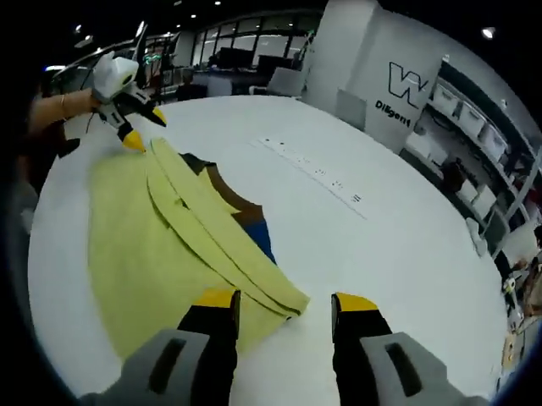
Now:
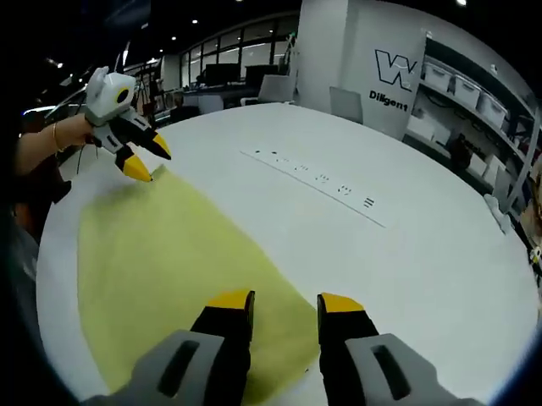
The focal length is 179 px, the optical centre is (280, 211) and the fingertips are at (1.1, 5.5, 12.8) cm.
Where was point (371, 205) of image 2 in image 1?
[358, 201]
